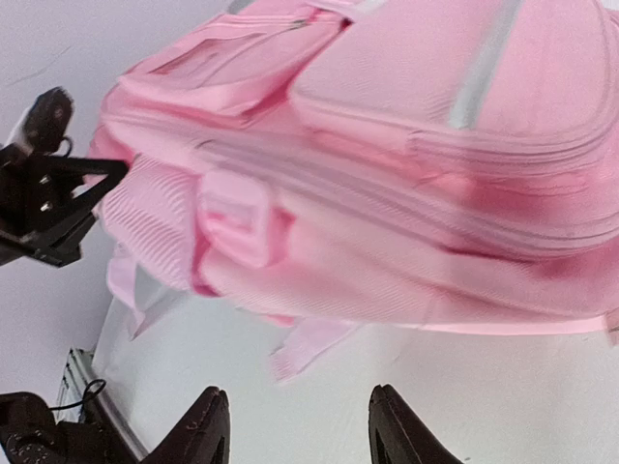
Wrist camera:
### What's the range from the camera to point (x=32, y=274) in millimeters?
389 millimeters.

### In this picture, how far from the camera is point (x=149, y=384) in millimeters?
338 millimeters.

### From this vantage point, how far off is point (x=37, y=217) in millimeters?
172 millimeters.

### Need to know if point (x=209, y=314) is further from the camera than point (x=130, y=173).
Yes.

